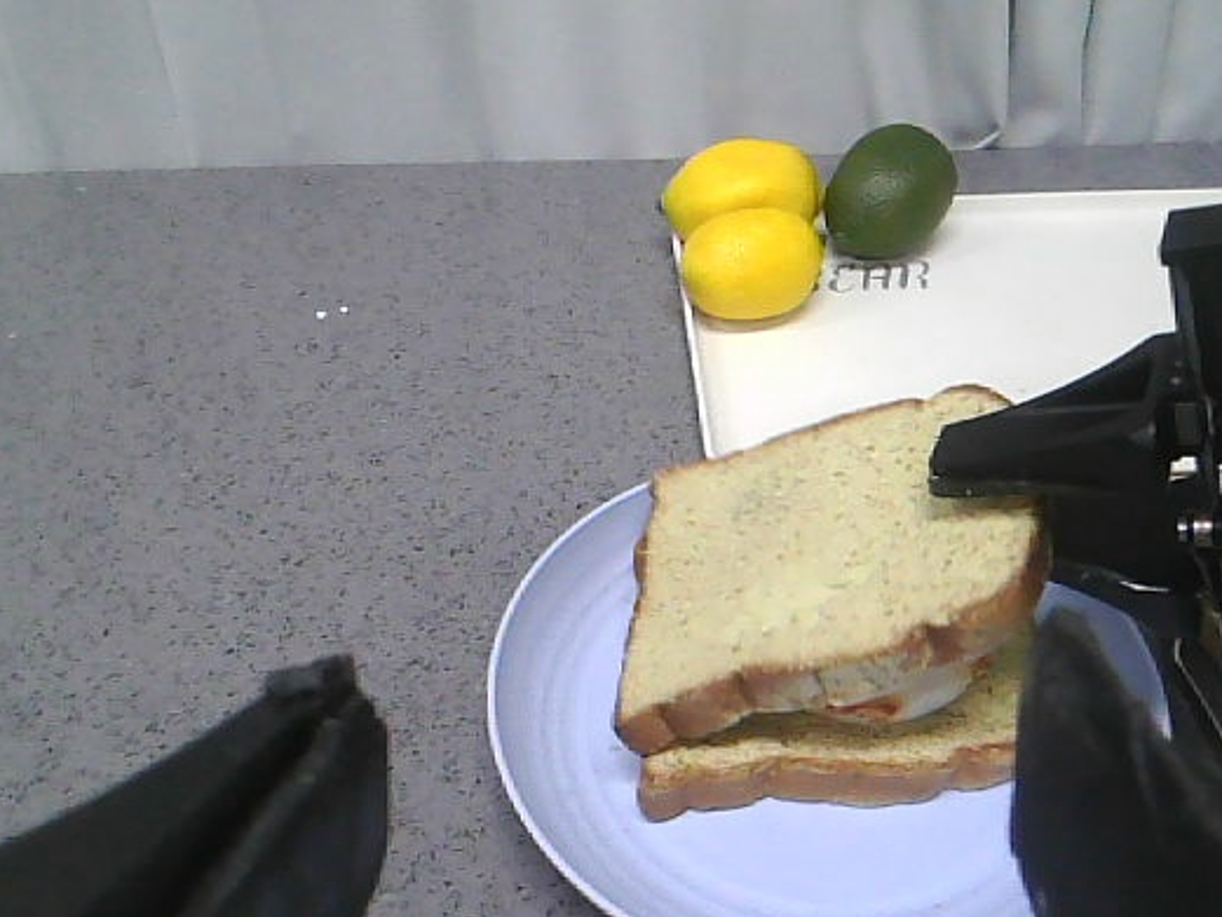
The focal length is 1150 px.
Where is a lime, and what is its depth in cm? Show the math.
Location: (890, 186)
Edge pixels: (857, 258), (921, 130)
Size in the image = √((921 - 857)² + (258 - 130)²) = 143 px
Actual size ≈ 7.6 cm
Depth = focal length · actual size / size in the image = 1150 · 7.6 / 143 = 61.1 cm
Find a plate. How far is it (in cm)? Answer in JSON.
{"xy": [749, 887], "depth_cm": 35.3}
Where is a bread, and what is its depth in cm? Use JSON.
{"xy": [819, 557], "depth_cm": 36.6}
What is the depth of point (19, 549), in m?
0.465
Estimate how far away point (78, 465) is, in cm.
50.5
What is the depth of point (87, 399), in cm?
54.2
